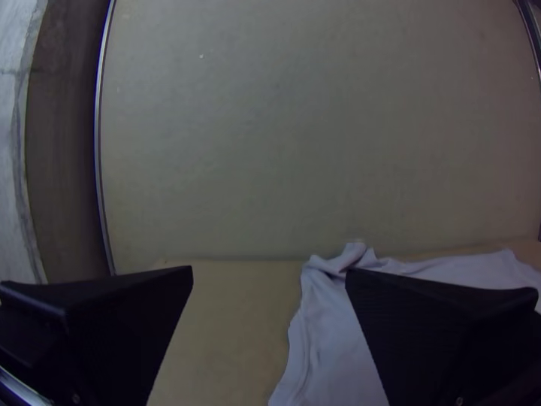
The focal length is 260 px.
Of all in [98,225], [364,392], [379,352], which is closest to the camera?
[379,352]

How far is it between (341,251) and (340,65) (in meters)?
0.43

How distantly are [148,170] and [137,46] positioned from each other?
12.32 inches

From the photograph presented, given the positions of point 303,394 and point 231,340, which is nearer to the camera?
point 303,394

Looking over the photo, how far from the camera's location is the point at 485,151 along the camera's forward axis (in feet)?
1.79

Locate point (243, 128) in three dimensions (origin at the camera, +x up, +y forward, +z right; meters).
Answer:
(0.160, 0.545, -0.059)

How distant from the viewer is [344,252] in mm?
503

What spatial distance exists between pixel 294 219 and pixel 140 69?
1.684 ft

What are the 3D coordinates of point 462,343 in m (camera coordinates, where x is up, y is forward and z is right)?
(-0.031, 0.040, 0.043)

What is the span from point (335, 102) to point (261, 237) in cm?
34.7

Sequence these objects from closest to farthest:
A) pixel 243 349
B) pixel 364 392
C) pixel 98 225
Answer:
1. pixel 364 392
2. pixel 243 349
3. pixel 98 225

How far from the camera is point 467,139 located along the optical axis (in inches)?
21.37

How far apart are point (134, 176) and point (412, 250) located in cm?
71.8

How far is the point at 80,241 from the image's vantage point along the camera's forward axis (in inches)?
20.14

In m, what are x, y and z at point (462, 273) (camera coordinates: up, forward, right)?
(-0.146, 0.421, 0.403)

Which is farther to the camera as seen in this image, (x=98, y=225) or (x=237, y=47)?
(x=98, y=225)

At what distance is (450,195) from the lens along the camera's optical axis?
0.57m

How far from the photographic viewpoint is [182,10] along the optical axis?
0.47m

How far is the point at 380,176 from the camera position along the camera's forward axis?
1.852 feet

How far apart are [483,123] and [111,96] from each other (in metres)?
1.00

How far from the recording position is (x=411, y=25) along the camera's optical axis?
0.49 metres

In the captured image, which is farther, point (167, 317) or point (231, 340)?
point (231, 340)

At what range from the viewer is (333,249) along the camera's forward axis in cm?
59.6
